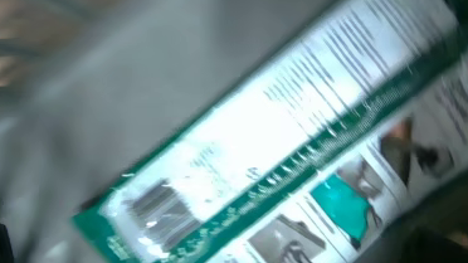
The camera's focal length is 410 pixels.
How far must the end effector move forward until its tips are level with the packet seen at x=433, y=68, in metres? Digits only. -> 0.159
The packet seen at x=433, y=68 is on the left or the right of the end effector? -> right
